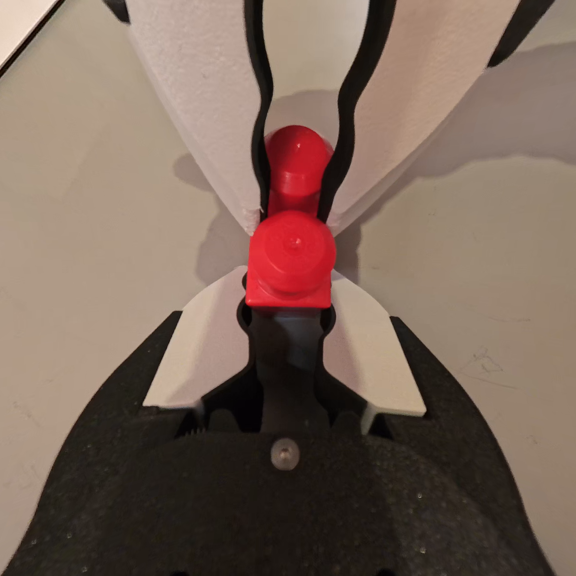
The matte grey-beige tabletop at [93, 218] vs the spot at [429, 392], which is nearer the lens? The spot at [429, 392] is closest.
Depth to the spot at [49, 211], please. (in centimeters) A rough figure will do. The camera is 15 centimeters from the spot at [49, 211].
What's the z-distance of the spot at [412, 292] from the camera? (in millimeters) About 149 millimeters from the camera.
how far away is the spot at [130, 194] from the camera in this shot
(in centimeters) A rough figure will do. The depth is 15 centimeters.
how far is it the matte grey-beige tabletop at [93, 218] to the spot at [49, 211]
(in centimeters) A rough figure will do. Looks like 3 centimeters.
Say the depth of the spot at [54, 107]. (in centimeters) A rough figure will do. Its depth is about 16 centimeters.
